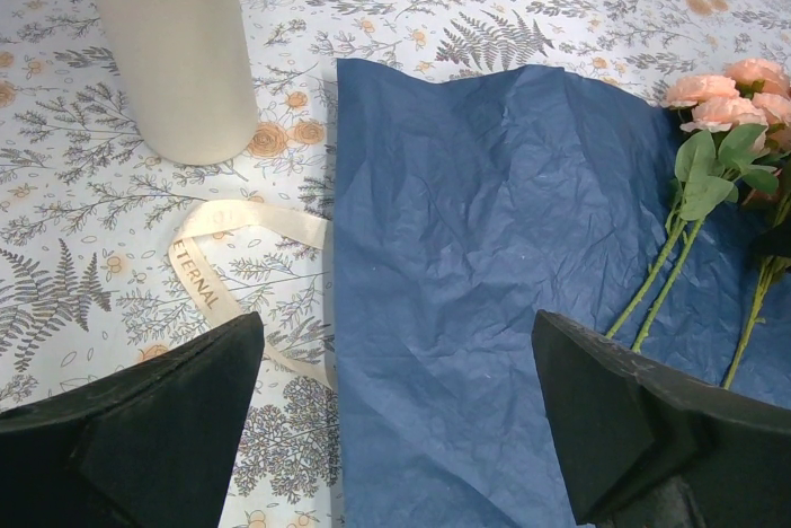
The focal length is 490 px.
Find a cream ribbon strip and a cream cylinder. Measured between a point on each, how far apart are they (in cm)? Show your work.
Cream ribbon strip: pixel (227, 214), depth ≈ 38.1 cm
Cream cylinder: pixel (174, 28), depth ≈ 29.3 cm
Offset in the image plane ≈ 10.5 cm
Depth offset = 38.1 - 29.3 = 8.8 cm
Straight-line distance = √(offset in the image plane² + depth offset²) = √(10.5² + 8.8²) = 13.7 cm
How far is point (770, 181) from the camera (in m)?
0.465
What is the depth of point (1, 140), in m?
0.387
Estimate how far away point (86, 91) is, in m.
0.420
